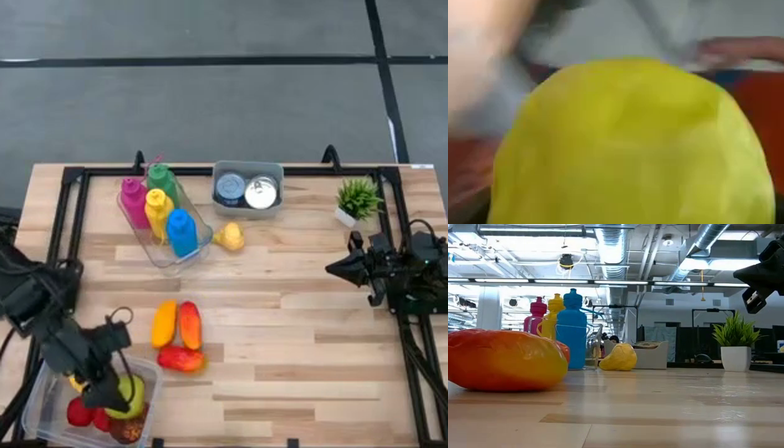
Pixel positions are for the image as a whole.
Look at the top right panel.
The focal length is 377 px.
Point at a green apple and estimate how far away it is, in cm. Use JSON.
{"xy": [629, 198], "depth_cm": 7.6}
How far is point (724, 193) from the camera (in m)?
0.08
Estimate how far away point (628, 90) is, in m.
0.08
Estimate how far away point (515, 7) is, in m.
0.38
